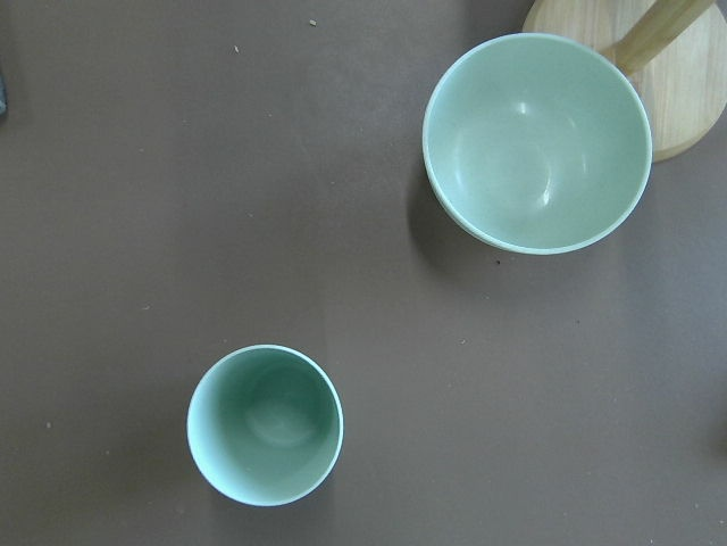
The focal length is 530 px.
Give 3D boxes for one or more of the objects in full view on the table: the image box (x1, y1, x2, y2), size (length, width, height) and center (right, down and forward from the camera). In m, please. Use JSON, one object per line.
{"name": "light green cup", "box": [187, 345, 344, 506], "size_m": [0.077, 0.070, 0.079], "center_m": [-0.052, 0.083, 0.300]}
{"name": "light green bowl", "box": [423, 33, 652, 254], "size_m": [0.131, 0.126, 0.055], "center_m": [0.103, -0.075, 0.335]}

